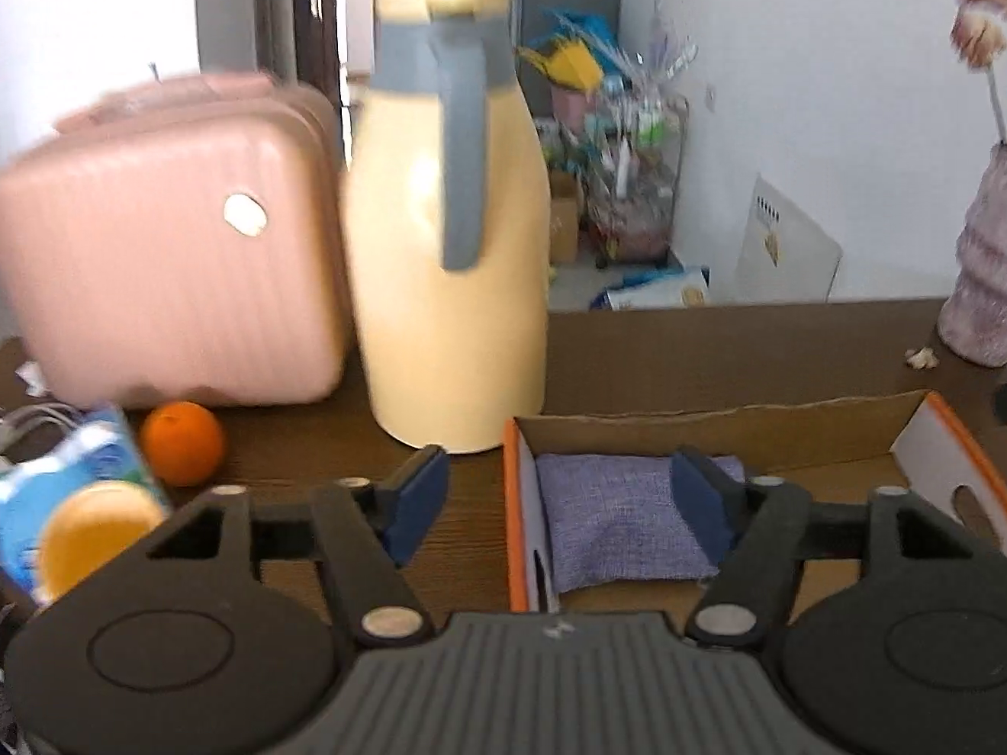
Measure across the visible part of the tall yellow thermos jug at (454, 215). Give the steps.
True size ~ 12.7 cm
Edge pixels: (342, 215), (548, 215)
Apparent size = 548 - 342 = 206 px
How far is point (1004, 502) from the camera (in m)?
0.285
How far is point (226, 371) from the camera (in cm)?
38.0
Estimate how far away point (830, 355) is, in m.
0.533
